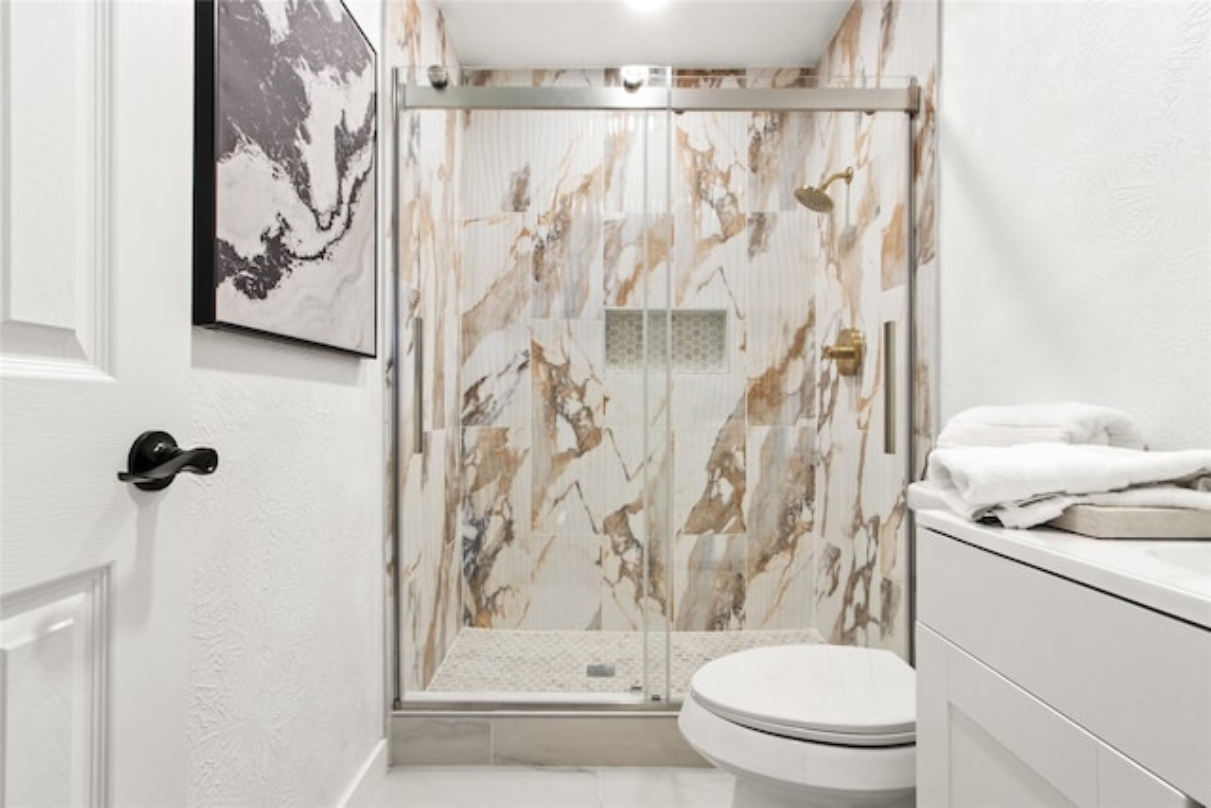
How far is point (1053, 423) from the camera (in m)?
1.051
